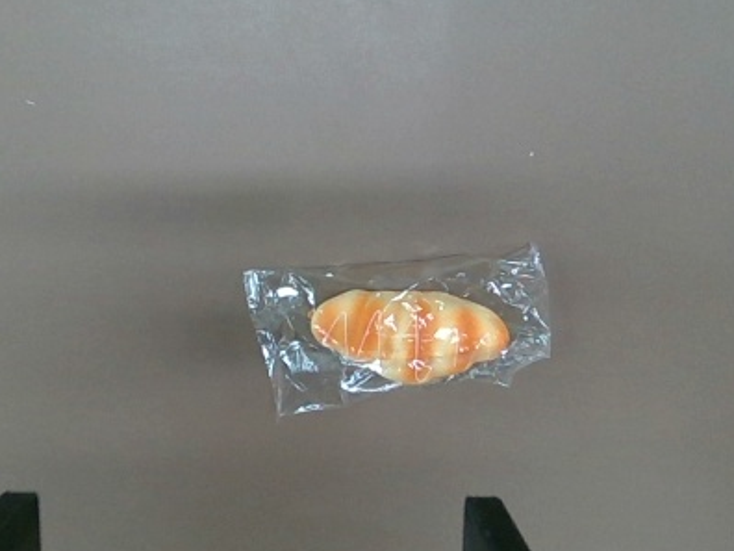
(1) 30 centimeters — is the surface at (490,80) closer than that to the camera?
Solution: no
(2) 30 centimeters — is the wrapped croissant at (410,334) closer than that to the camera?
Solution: no
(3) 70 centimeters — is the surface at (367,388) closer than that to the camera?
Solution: yes
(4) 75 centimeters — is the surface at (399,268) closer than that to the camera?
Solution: yes
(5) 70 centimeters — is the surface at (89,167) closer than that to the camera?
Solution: yes
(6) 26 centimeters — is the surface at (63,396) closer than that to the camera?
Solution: no
